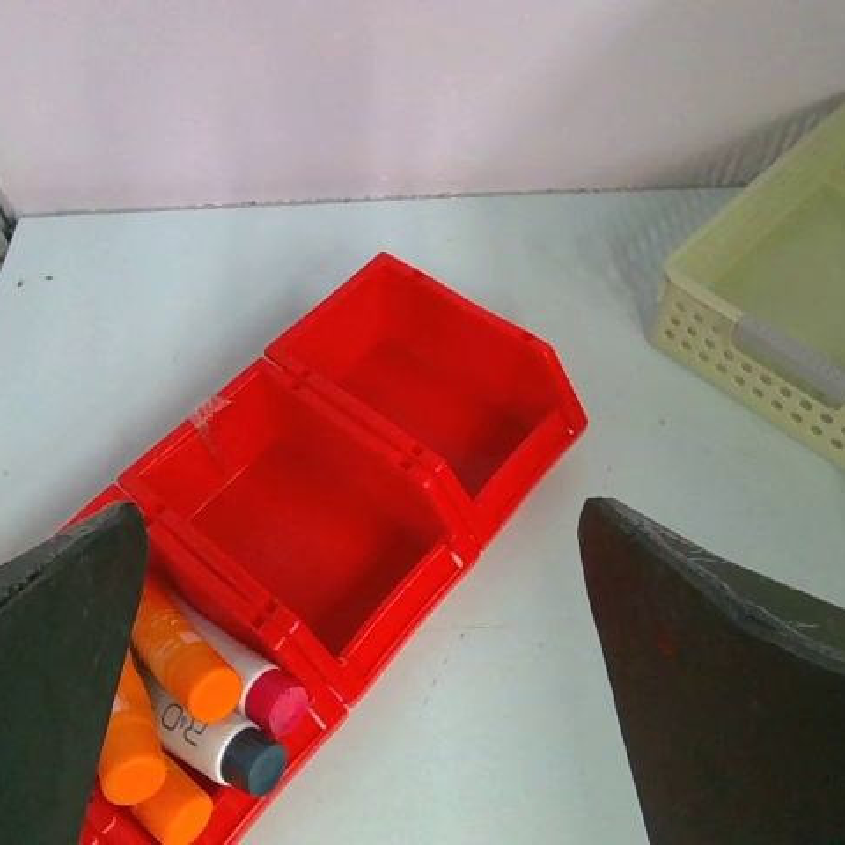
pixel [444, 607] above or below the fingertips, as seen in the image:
below
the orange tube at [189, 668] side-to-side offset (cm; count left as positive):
+8
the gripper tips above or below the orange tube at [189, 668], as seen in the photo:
above
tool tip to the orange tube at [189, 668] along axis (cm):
6
